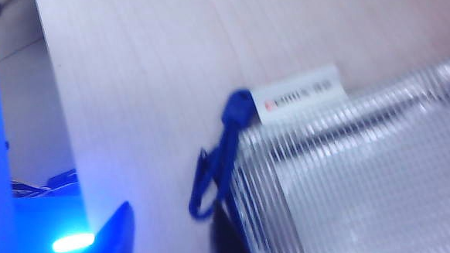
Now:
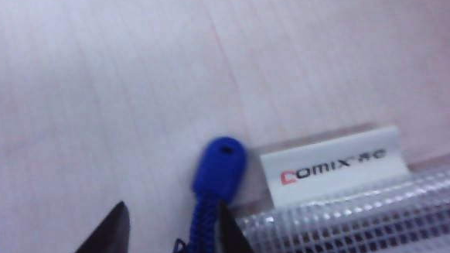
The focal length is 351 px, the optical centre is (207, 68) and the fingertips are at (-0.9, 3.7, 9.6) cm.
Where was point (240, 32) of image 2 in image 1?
[236, 17]
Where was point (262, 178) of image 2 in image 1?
[255, 108]
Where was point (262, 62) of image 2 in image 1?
[251, 35]
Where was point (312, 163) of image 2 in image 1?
[284, 93]
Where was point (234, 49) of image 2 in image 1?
[233, 29]
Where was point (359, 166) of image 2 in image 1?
[315, 93]
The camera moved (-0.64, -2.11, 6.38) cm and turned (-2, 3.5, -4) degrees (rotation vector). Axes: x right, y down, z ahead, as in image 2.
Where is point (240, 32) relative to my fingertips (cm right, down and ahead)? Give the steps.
In image 1: (236, 17)
Lens distortion: small
With the camera's turn undone = (236, 17) rotated by (2, -3.5, 4) degrees = (219, 6)
Shift in y = 6 - 32 = -26 px
Pixels from centre = 6 - 68 = -62 px
Depth = (focal length · move down - pixels from centre · move ahead) / shift = (351 · (-2.11) - (-62) · 6.38) / (-26) = (-740.61 - (-395.56)) / (-26) = -345.05 / (-26) = 13.3 cm
Right of the camera = (x - centre x) · depth / focal length = (240 - 207) · 13.3 / 351 = 1.3 cm
Down from the camera = (y - centre y) · depth / focal length = (32 - 68) · 13.3 / 351 = -1.4 cm
From the fingertips = (right, down, depth) - fingertips = (1.3, -1.4, 13.3) - (-0.9, 3.7, 9.6) = (2.2, -5.1, 3.7) cm
Between the fingers? no
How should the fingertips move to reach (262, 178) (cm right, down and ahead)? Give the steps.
In image 1: (255, 108)
Lens distortion: small
With the camera's turn undone = (255, 108) rotated by (2, -3.5, 4) degrees = (231, 98)
Shift in y = 98 - 178 = -80 px
Pixels from centre = 98 - 68 = 30 px
Depth = (focal length · move down - pixels from centre · move ahead) / shift = (351 · (-2.11) - 30 · 6.38) / (-80) = (-740.61 - 191.4) / (-80) = -932.01 / (-80) = 11.7 cm
Right of the camera = (x - centre x) · depth / focal length = (262 - 207) · 11.7 / 351 = 1.8 cm
Down from the camera = (y - centre y) · depth / focal length = (178 - 68) · 11.7 / 351 = 3.7 cm
From the fingertips = (right, down, depth) - fingertips = (1.8, 3.7, 11.7) - (-0.9, 3.7, 9.6) = (2.7, 0.0, 2.1) cm
Between the fingers? no
